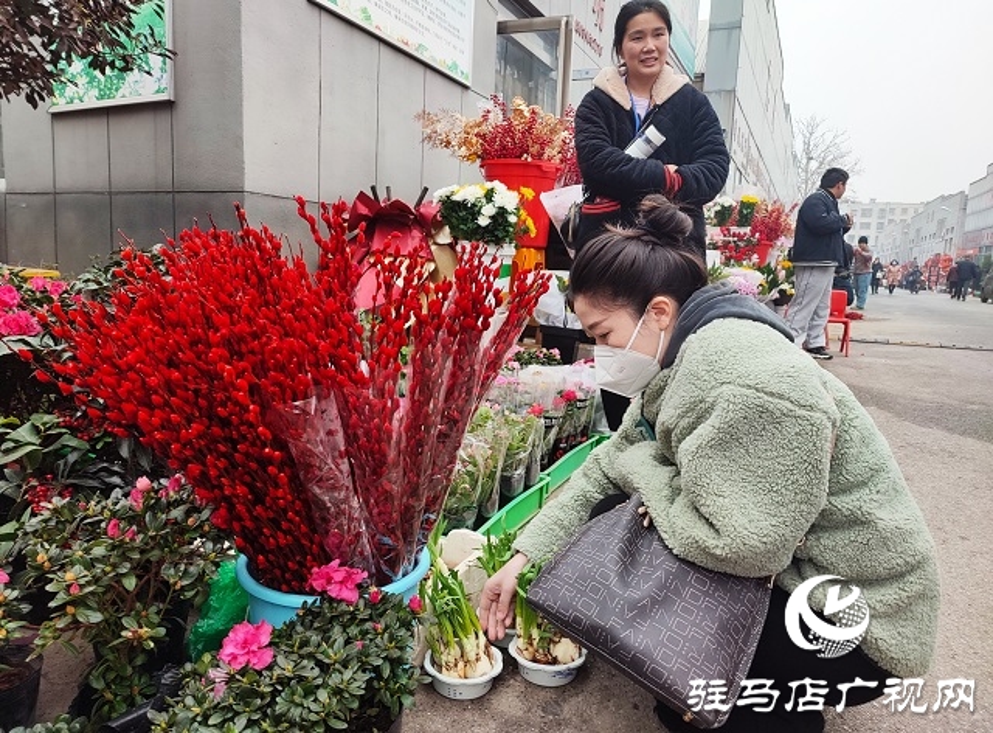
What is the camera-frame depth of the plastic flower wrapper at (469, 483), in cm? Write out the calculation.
Edges: (472, 436), (447, 531)
Real span parallel to the image plane: about 32.9 cm
Span in pixels = sqrt((472 - 447)^2 + (531 - 436)^2) = 98 px
Focal length: about 710 px
Distance from the camera = focal length * real span / span in pixels = 710 * 32.9 / 98 = 238.4 cm
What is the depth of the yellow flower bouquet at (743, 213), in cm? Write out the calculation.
Edges: (750, 195), (741, 227)
Real span parallel to the image plane: about 33.7 cm
Span in pixels = sqrt((750 - 741)^2 + (227 - 195)^2) = 33 px
Distance from the camera = focal length * real span / span in pixels = 710 * 33.7 / 33 = 725.1 cm
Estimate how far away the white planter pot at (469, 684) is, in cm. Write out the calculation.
Edges: (423, 668), (503, 664)
Real span parallel to the image plane: about 19.9 cm
Span in pixels = sqrt((503 - 423)^2 + (668 - 664)^2) = 80 px
Distance from the camera = focal length * real span / span in pixels = 710 * 19.9 / 80 = 176.6 cm
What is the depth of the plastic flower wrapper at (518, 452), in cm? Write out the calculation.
Edges: (516, 414), (509, 500)
Real span parallel to the image plane: about 33.2 cm
Span in pixels = sqrt((516 - 509)^2 + (500 - 414)^2) = 86 px
Distance from the camera = focal length * real span / span in pixels = 710 * 33.2 / 86 = 274.1 cm
